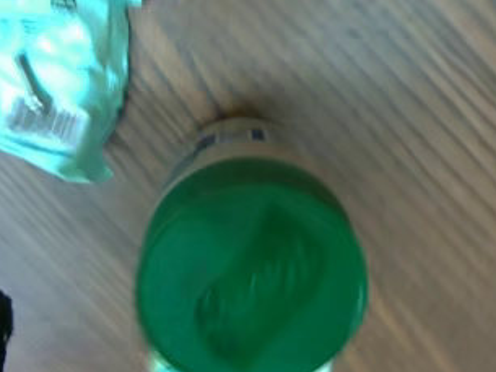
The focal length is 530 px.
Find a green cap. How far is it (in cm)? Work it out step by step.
Location: (254, 275)
Endpoints: (139, 276), (366, 276)
Size in the image = 366 - 139 = 227 px
Actual size ~ 6.2 cm
Distance from the camera = focal length * actual size / size in the image = 530 * 6.2 / 227 = 14.5 cm
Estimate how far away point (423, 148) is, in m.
0.23
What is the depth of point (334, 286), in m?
0.14
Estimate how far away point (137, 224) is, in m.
0.23
